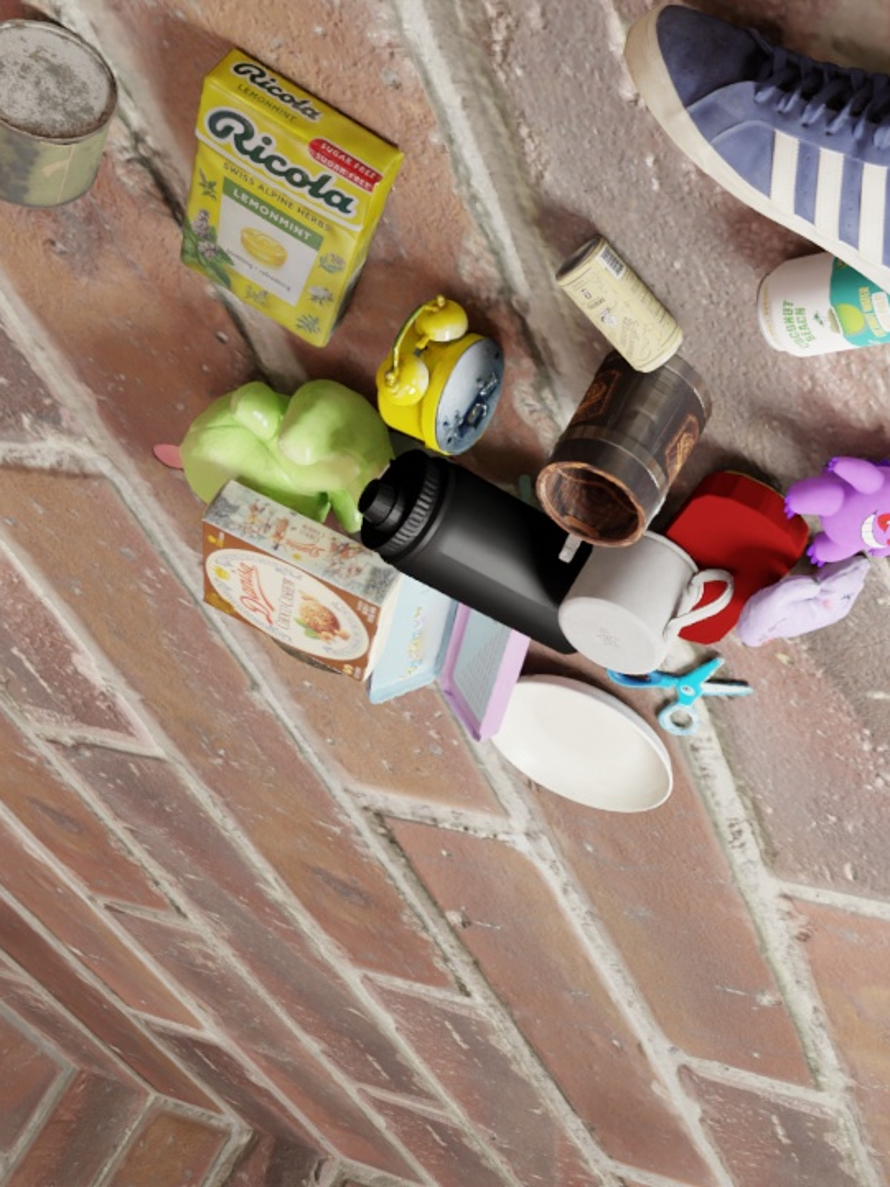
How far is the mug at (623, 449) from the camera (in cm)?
97.8
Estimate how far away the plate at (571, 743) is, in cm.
133.9
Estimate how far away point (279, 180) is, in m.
0.95
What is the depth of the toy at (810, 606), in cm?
102.8
